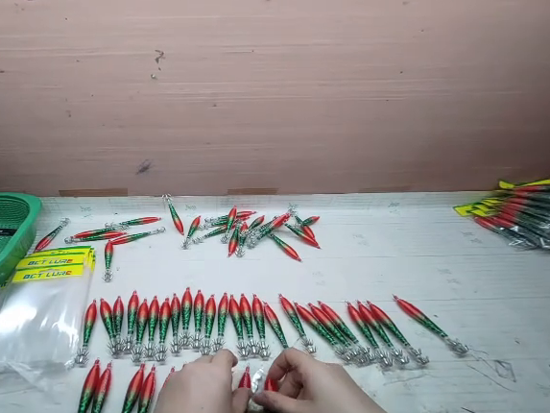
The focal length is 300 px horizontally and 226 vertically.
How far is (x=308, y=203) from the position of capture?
2.074 ft

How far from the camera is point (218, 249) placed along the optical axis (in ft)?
1.658

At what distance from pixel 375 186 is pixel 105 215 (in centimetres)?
51.9

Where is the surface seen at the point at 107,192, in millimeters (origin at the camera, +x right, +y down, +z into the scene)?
(-304, -36, 503)

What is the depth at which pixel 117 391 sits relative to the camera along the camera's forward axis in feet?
0.943

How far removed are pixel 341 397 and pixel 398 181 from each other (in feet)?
1.547

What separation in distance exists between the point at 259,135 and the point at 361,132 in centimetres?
15.3

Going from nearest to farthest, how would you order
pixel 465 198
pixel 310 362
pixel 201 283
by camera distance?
1. pixel 310 362
2. pixel 201 283
3. pixel 465 198

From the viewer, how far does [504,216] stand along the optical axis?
2.169ft

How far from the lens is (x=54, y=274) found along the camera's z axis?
38.7cm

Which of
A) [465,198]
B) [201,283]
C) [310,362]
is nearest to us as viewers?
[310,362]

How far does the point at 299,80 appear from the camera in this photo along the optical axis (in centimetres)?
41.2

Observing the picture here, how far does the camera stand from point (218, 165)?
1.639ft

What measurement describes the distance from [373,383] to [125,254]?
40.7 cm

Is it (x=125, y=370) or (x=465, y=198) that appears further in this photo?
(x=465, y=198)

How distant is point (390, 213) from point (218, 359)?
1.641 ft

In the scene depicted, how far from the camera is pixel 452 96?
48.0cm

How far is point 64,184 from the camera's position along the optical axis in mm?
473

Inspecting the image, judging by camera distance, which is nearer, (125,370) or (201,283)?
(125,370)

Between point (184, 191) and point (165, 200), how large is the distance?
0.142ft

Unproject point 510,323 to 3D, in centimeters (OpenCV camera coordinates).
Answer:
(31.2, 21.2, 47.7)

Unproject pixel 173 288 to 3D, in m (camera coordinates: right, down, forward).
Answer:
(-0.150, 0.161, 0.418)
